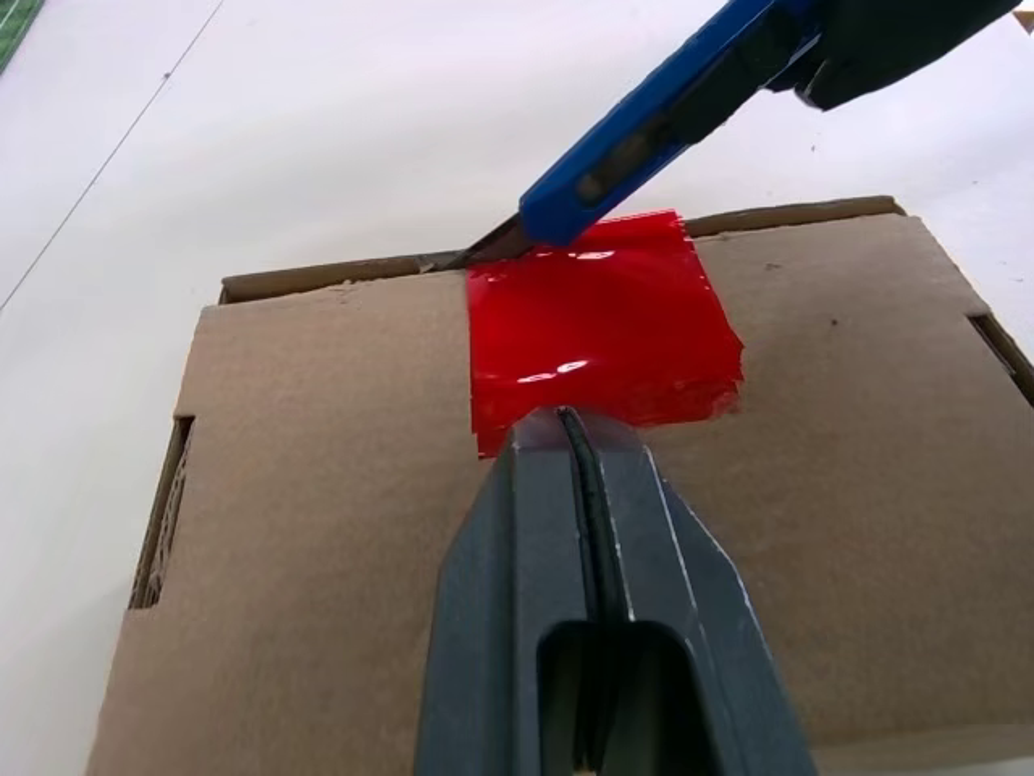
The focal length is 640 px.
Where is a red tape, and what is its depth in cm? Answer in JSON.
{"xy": [575, 335], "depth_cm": 11.9}
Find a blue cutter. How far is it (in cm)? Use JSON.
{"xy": [752, 39], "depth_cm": 11.0}
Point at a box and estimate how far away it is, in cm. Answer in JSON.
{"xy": [863, 489], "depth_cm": 10.0}
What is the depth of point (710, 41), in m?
0.11
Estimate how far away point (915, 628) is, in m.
0.09
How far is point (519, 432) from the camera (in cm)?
7.9
